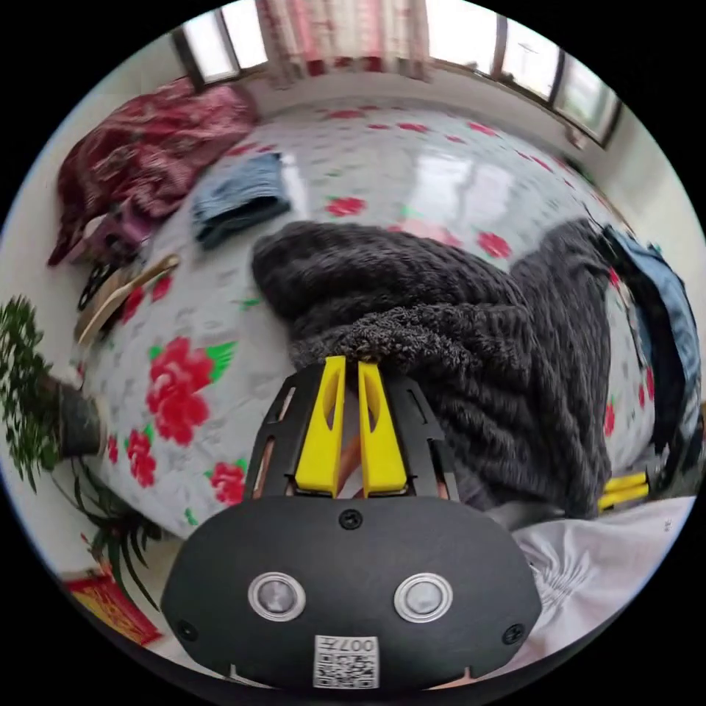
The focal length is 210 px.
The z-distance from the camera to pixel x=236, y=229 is 7.1 inches.
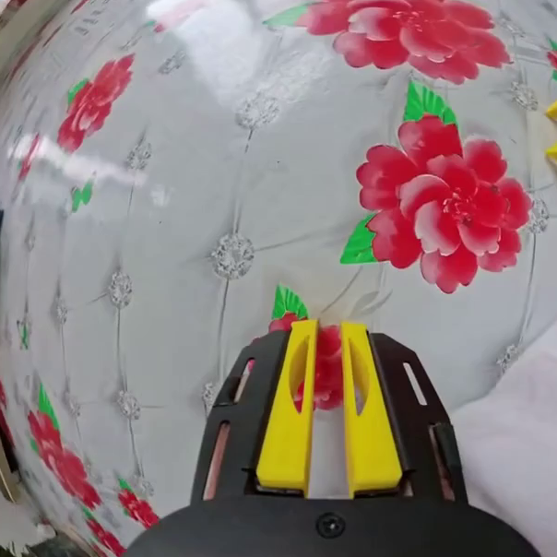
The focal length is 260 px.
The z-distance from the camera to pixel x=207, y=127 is 8.5 inches.
